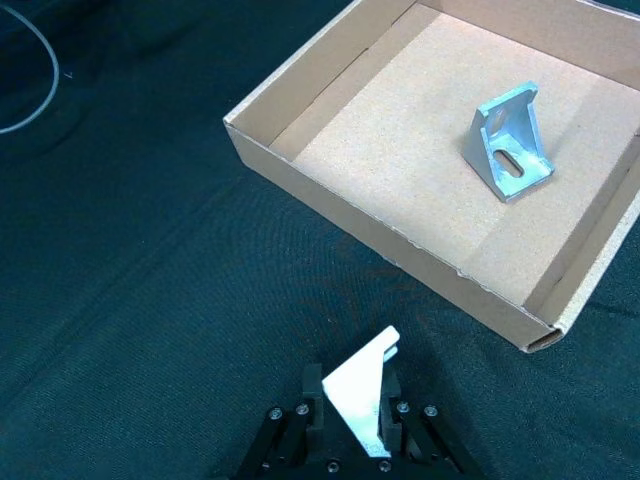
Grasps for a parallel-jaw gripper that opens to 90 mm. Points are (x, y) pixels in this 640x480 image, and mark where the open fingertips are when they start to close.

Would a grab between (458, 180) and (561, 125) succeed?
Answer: Yes

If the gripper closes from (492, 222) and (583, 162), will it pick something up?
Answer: No

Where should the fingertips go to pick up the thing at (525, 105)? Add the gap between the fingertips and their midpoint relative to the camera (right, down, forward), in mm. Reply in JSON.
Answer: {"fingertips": [[436, 170], [557, 113]], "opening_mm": 84, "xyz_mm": [105, -58, 229]}

